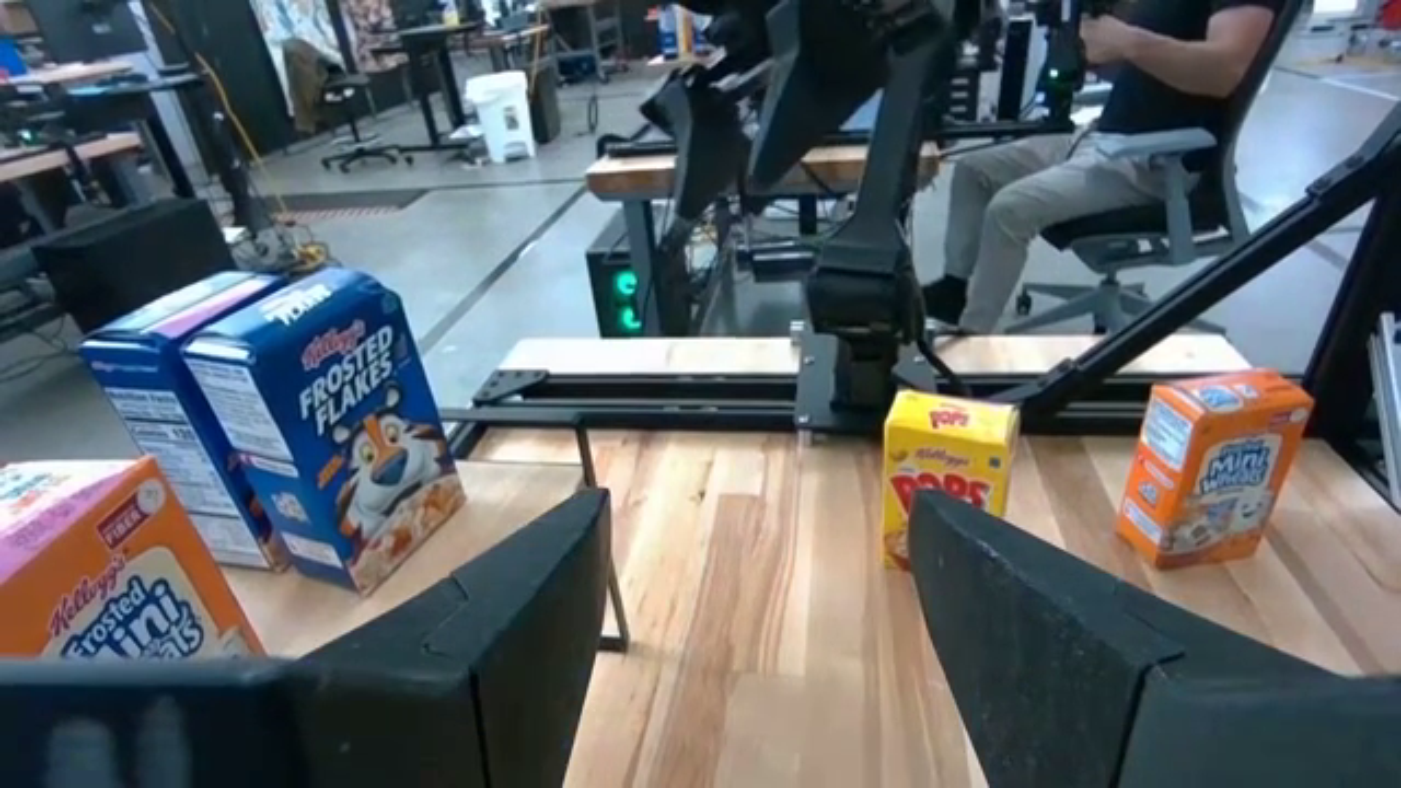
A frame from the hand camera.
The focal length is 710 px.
* **the blue cereal box at <303, 364> major axis length:** 12.7 centimetres
* **camera range to the blue cereal box at <303, 364>:** 27.0 centimetres
